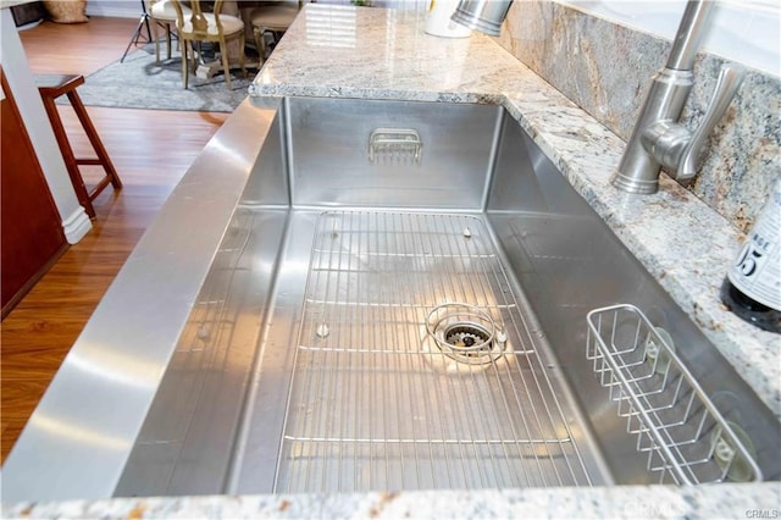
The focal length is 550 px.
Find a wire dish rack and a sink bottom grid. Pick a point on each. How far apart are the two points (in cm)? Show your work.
Wire dish rack: pixel (665, 402), depth ≈ 56.8 cm
Sink bottom grid: pixel (406, 375), depth ≈ 73.1 cm
Offset across the image ≈ 26.2 cm
Depth offset = 73.1 - 56.8 = 16.3 cm
Total distance = sqrt(offset across the image^2 + depth offset^2) = sqrt(26.2^2 + 16.3^2) = 30.9 cm
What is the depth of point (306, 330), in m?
0.79
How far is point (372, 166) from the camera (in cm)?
101.3
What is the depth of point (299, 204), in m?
1.03
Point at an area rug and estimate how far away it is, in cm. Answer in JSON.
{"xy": [161, 86], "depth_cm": 324.2}
